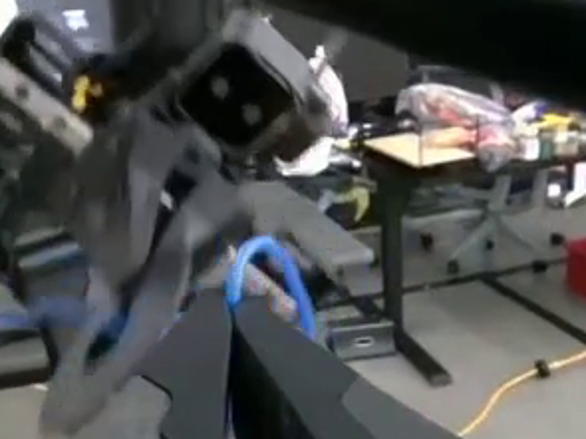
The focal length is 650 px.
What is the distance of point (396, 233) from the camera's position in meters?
2.701

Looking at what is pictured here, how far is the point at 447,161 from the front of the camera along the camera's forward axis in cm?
226.4

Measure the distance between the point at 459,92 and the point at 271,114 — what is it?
2.437 meters

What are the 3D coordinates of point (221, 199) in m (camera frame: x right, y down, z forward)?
(-0.029, -0.008, 0.256)

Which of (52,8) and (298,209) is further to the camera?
(298,209)

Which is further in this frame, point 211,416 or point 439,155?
point 439,155

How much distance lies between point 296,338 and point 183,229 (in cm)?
15.8

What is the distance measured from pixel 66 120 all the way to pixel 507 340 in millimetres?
2743

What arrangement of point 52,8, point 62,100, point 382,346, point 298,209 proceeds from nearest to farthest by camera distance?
point 62,100, point 52,8, point 298,209, point 382,346

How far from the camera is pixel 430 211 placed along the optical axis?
385.8 cm

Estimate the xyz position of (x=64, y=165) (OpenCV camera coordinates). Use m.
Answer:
(-0.093, -0.022, 0.247)

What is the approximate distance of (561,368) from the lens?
8.385ft

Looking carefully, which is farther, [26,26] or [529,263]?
[529,263]

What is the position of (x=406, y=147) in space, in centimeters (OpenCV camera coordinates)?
(39.9, -26.4, 246.3)

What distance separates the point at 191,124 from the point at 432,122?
237.0cm

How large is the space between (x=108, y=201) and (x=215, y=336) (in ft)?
0.514

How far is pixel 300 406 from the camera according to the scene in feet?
0.222

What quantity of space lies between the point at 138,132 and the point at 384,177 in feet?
7.508

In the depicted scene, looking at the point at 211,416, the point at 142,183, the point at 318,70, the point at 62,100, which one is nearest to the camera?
the point at 211,416

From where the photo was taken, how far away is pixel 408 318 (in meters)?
2.999

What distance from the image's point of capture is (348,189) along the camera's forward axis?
3218mm

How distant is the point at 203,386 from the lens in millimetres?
70

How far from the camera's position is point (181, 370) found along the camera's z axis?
0.241ft
